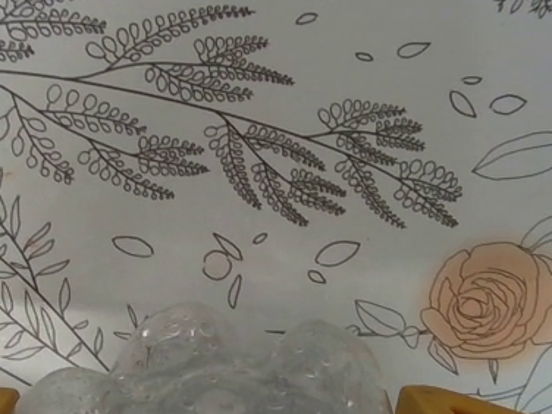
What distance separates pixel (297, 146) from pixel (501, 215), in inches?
1.7
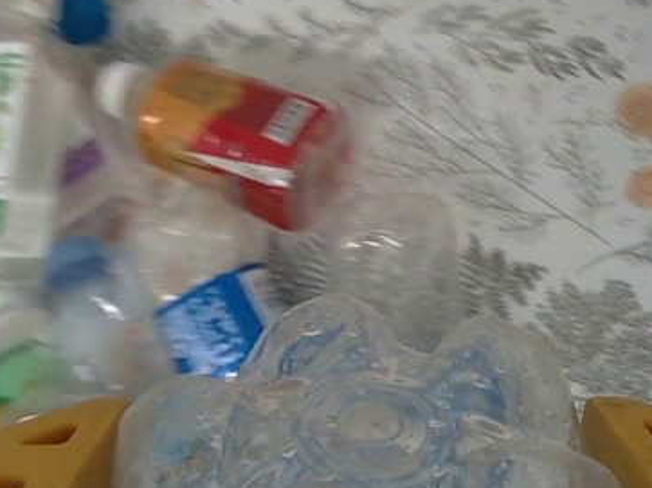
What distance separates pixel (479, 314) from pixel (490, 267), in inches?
0.9
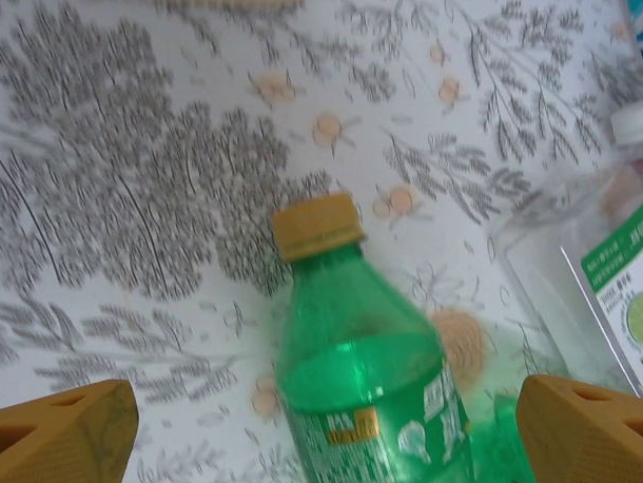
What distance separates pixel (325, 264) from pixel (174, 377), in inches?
3.0
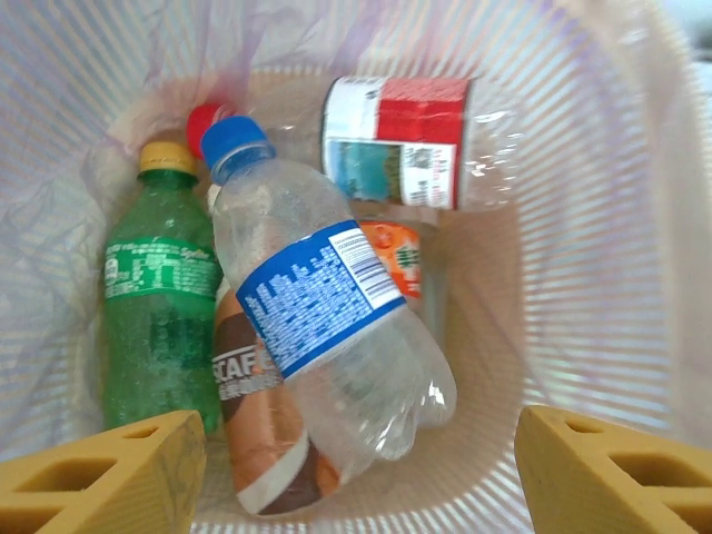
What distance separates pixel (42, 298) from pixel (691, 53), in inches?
10.0
